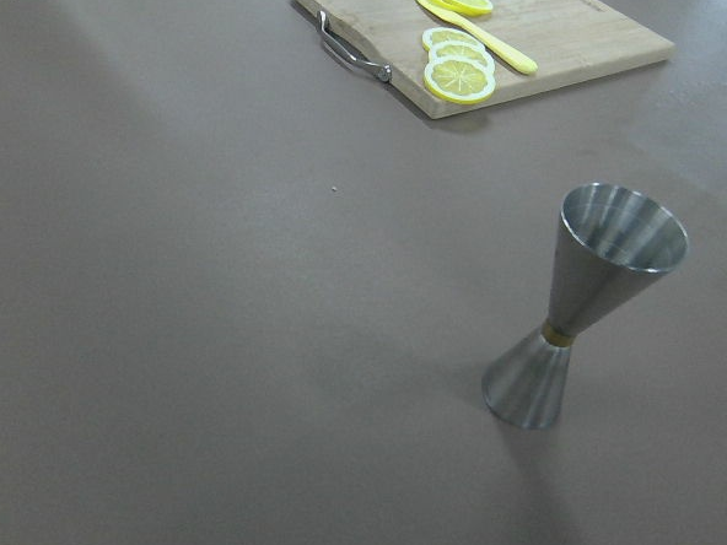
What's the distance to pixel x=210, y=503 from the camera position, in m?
0.236 m
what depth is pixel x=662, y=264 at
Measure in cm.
21.0 cm
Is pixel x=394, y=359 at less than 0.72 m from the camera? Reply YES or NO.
YES
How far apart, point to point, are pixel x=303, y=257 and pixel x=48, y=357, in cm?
14.0 cm
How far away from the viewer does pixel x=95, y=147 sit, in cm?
38.1 cm
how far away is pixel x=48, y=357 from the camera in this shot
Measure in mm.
273 mm
